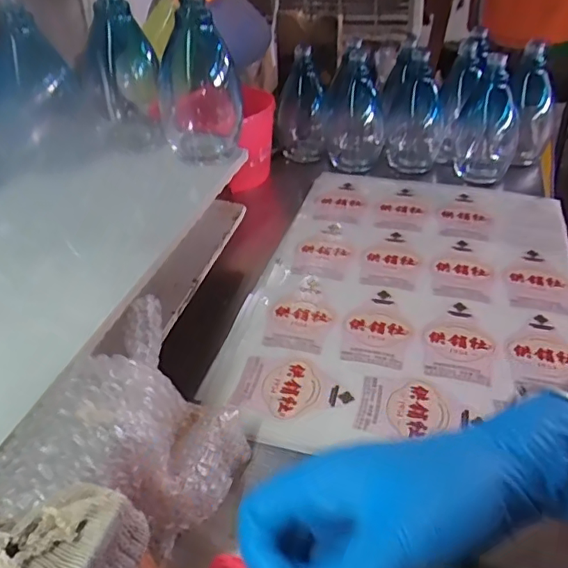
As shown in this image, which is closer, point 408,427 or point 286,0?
point 408,427

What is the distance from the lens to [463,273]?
1.804ft

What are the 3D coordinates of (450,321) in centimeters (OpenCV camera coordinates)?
(15.2, 3.4, 49.4)

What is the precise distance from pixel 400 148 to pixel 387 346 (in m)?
0.367

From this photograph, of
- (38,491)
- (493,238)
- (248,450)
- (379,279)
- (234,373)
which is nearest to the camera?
(38,491)

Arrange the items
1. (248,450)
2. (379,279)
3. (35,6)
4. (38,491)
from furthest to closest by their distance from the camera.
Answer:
1. (35,6)
2. (379,279)
3. (248,450)
4. (38,491)

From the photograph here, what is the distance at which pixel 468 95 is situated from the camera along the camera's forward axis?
72.4 centimetres

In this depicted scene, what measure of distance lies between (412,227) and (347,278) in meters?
0.125

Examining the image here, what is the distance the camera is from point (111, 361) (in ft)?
1.021

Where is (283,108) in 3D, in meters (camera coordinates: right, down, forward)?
(0.000, -0.243, 0.756)

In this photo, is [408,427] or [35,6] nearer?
[408,427]

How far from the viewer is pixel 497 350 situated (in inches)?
18.37

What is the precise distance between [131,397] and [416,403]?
22.8 cm

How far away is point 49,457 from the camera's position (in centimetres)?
25.1

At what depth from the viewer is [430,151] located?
29.37 inches

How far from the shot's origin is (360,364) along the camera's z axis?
1.492 feet

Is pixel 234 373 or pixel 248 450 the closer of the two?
pixel 248 450

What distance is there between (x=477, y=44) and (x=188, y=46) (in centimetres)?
47.8

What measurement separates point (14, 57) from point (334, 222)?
35.5cm

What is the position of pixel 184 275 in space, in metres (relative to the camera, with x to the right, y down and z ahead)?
(-0.087, -0.008, 0.475)

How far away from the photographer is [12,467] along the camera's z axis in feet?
0.814

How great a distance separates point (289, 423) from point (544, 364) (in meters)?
0.221

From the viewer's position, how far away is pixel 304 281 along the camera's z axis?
21.48 inches
